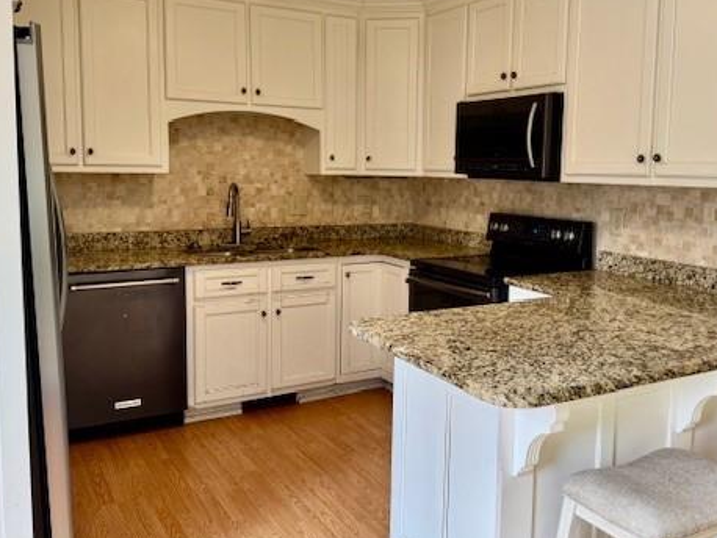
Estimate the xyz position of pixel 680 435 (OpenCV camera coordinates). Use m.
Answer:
(0.99, 0.51, 2.08)

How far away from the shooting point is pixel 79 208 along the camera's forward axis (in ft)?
12.4

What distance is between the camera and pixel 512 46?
10.7ft

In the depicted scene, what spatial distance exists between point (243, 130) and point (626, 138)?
2.32 meters

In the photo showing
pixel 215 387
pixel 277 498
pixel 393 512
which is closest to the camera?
pixel 393 512

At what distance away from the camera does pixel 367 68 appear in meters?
4.05

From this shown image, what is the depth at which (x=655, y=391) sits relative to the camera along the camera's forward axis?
6.52 ft

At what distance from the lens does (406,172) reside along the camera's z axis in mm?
4070

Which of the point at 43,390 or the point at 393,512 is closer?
the point at 43,390

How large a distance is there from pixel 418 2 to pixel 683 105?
1940mm

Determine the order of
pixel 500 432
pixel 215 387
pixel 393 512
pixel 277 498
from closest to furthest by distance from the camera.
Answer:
pixel 500 432 → pixel 393 512 → pixel 277 498 → pixel 215 387

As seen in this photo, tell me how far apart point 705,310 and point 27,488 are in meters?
2.20

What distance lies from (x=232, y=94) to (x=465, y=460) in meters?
2.54

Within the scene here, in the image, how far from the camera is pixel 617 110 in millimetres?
2730

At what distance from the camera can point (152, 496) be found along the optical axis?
2929 millimetres

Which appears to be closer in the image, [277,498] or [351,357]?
[277,498]

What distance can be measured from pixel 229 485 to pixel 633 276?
6.60 feet

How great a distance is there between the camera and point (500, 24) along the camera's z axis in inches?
131

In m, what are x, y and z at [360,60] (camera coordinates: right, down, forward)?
(0.02, -1.25, 4.06)

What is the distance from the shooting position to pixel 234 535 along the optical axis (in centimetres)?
263

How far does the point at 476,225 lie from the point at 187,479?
217 centimetres

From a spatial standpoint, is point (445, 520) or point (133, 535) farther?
point (133, 535)

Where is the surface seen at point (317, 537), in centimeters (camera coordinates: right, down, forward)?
(-15, 99, 261)
